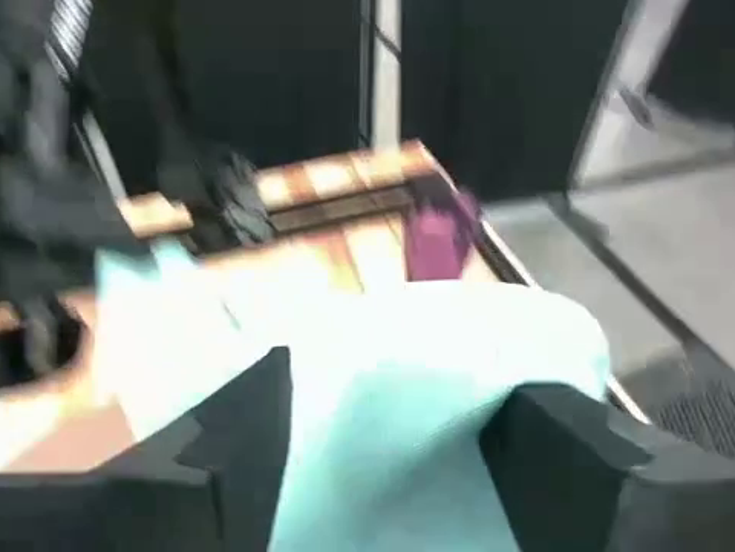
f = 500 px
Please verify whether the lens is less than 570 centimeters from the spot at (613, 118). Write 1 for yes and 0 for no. 1
